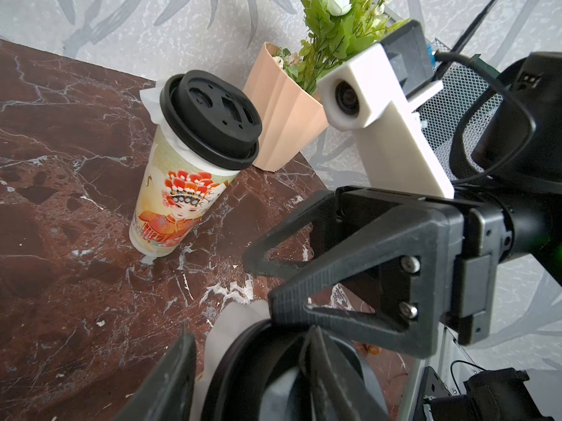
Q: how far is the black lid at (211, 116) in front of gripper along the direction its pointing
A: 4.6in
Q: If I want the fingers aimed exactly at the black lid at (211, 116), how do I shift them without going forward?
A: Left 1.1in, then up 2.7in
